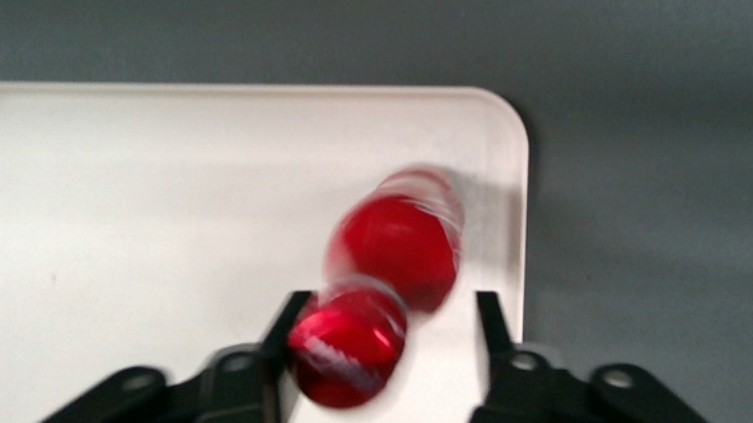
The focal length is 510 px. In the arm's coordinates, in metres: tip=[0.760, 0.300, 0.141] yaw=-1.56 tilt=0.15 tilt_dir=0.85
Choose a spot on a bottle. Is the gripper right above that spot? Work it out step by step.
Bottle: pixel (394, 250)
Going straight down, the gripper lands at: (387, 317)
Offset right in the picture ≈ 0.001 m
Offset up in the picture ≈ 0.019 m
Picture right, in the arm's axes = (cos(yaw), sin(yaw)) = (cos(-1.56), sin(-1.56)) = (0.011, -1.000)
Picture up, in the arm's axes = (-sin(yaw), cos(yaw)) = (1.000, 0.011)
Move = offset right · picture right + offset up · picture up = 0.001 · (0.011, -1.000) + 0.019 · (1.000, 0.011) = (0.019, -0.001) m
Goal = tip + move = (0.760, 0.300) + (0.019, -0.001) = (0.779, 0.299) m
Distance to move = √(0.019² + (-0.001)²) = 0.019 m
Lined up (within 0.02 m)? 0.019 < 0.02, so yes
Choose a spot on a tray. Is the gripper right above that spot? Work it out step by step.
Tray: pixel (161, 214)
Going straight down, the gripper lands at: (387, 317)
Offset right in the picture ≈ -0.174 m
Offset up in the picture ≈ 0.006 m
Picture right, in the arm's axes = (cos(yaw), sin(yaw)) = (cos(-1.56), sin(-1.56)) = (0.011, -1.000)
Picture up, in the arm's axes = (-sin(yaw), cos(yaw)) = (1.000, 0.011)
Move = offset right · picture right + offset up · picture up = -0.174 · (0.011, -1.000) + 0.006 · (1.000, 0.011) = (0.004, 0.174) m
Goal = tip + move = (0.760, 0.300) + (0.004, 0.174) = (0.764, 0.474) m
Distance to move = √(0.004² + 0.174²) = 0.174 m
Lined up (within 0.02 m)? 0.174 ≥ 0.02, so no
